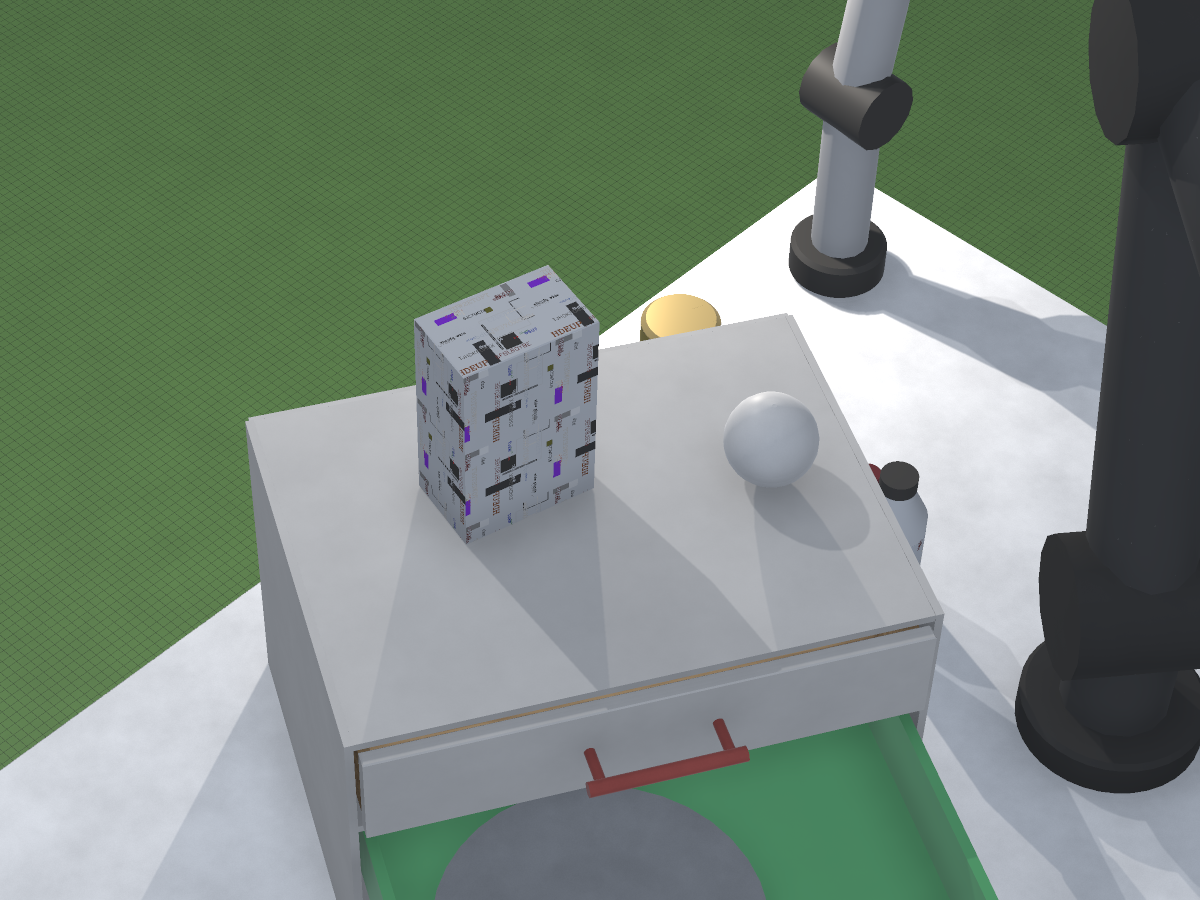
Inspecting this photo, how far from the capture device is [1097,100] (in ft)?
6.102

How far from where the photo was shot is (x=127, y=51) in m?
3.831

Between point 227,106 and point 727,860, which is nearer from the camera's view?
point 727,860

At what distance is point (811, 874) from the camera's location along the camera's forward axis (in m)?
1.938

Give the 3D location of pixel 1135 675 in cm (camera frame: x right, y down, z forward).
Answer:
(39.4, 16.6, 205.6)

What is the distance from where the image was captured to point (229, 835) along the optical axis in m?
2.067

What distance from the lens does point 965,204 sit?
143.86 inches

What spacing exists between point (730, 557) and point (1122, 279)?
32.6 cm

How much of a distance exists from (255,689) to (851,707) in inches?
20.03

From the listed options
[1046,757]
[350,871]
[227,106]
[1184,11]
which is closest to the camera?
[1184,11]

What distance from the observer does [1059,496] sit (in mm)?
2325

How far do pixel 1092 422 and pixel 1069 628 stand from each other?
1.304 feet

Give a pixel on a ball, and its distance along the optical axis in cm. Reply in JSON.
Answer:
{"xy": [771, 439], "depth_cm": 190.8}

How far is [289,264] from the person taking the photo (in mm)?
3542

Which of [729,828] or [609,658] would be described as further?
[729,828]

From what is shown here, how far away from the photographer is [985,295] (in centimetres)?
249.3

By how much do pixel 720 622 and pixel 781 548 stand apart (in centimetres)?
8.0

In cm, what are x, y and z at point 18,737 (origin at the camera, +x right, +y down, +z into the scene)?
(-62.6, 31.0, 301.1)
